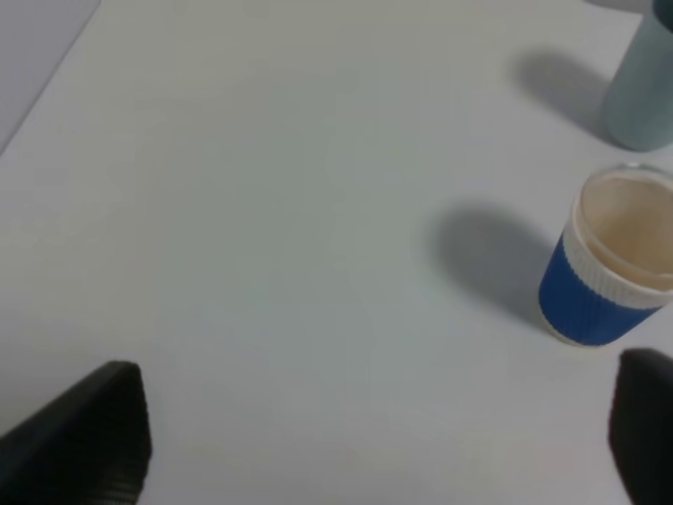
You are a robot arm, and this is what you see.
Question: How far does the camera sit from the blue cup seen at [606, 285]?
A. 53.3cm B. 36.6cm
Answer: B

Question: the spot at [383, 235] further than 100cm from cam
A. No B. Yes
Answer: A

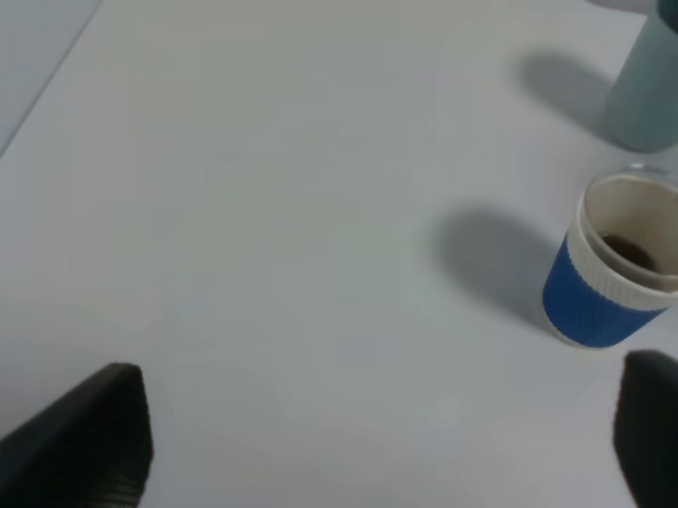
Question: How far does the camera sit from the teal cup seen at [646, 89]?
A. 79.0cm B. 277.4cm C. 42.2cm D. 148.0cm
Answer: C

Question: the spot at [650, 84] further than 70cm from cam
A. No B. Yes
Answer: A

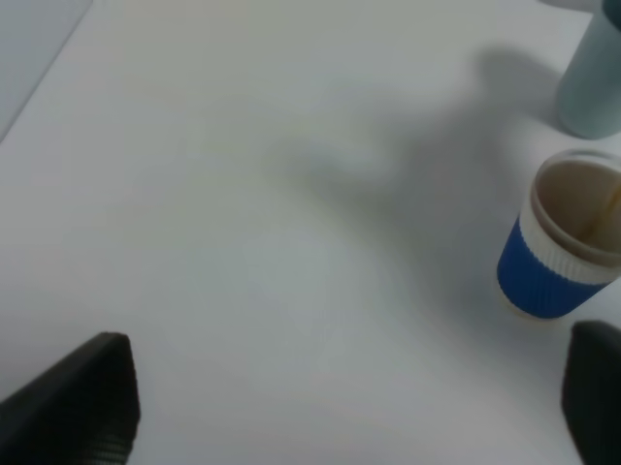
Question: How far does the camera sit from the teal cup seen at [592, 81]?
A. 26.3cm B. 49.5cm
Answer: B

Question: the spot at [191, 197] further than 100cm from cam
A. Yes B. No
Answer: B

